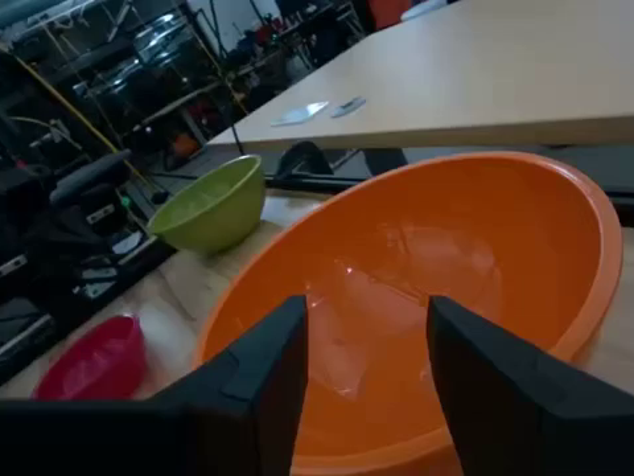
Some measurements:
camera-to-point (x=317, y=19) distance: 11.5 ft.
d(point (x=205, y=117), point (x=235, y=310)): 14.5 ft.
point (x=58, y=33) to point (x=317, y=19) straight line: 8.2 ft.
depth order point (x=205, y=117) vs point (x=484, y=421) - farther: Point (x=205, y=117).
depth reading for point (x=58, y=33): 13.4 ft.
